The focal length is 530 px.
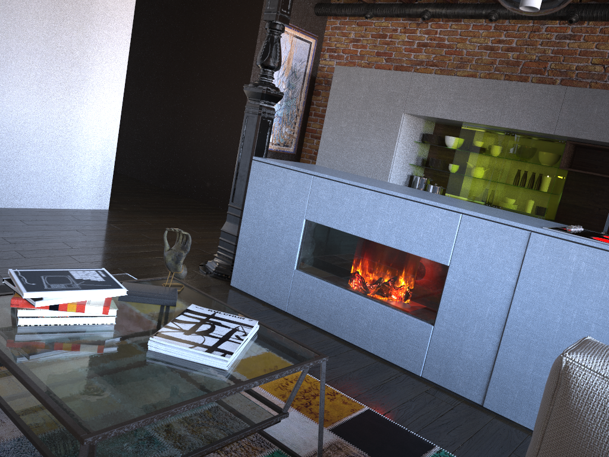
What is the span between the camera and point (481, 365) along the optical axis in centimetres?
235

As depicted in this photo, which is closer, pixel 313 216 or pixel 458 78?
pixel 313 216

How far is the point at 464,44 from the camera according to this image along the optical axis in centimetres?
545

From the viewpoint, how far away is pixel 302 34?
620cm

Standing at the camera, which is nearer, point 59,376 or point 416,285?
point 59,376

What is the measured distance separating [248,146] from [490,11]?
303 cm

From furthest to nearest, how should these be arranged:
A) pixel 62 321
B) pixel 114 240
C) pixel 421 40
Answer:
pixel 421 40, pixel 114 240, pixel 62 321

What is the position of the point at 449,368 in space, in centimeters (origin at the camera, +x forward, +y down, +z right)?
(244, 63, 67)

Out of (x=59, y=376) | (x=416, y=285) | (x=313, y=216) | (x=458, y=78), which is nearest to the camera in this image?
(x=59, y=376)

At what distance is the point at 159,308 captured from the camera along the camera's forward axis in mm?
1668

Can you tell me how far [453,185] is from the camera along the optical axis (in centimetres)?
517

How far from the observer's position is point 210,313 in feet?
5.33

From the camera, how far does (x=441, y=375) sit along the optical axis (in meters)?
2.47

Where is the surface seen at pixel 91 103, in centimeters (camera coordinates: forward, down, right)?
(454, -110, -184)

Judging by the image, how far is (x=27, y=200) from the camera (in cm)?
435

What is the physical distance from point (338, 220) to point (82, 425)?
1.95 m

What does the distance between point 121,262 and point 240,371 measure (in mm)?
2305

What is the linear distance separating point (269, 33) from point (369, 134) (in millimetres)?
2204

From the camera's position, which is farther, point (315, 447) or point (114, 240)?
point (114, 240)

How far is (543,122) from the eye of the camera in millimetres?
4321

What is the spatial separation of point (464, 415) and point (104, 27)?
4.10 meters

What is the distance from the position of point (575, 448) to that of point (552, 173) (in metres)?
3.88

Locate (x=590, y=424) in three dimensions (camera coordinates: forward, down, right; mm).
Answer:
(1166, 426, 633)
